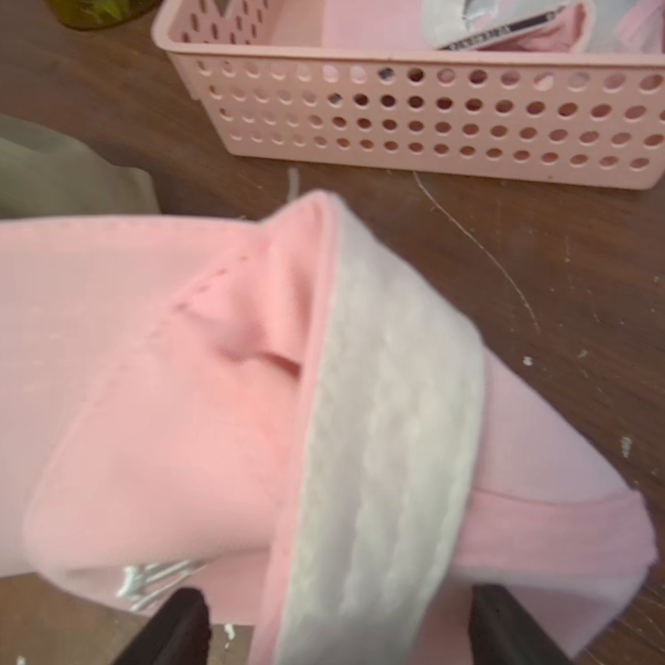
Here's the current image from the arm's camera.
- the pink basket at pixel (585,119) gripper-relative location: 12.7 cm right, 8.7 cm up, 18.3 cm forward
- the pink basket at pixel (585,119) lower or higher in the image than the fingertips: higher
